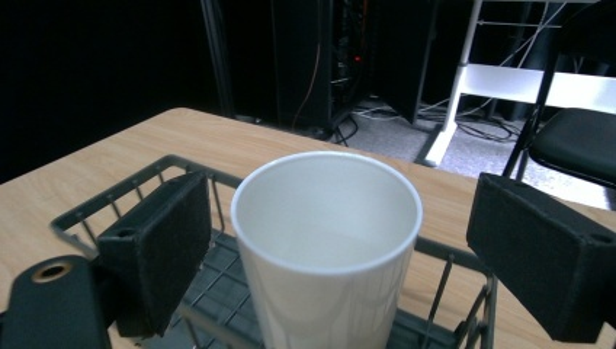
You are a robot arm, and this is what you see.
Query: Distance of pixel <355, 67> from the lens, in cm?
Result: Maybe 185.1 centimeters.
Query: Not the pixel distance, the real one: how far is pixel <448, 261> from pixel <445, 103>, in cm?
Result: My estimate is 189.4 centimeters.
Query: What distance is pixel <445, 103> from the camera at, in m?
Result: That's 1.850 meters.
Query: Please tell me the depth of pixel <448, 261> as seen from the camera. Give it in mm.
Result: 165 millimeters from the camera.
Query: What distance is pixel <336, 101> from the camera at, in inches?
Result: Roughly 66.2 inches.
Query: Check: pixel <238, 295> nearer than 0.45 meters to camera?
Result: Yes.
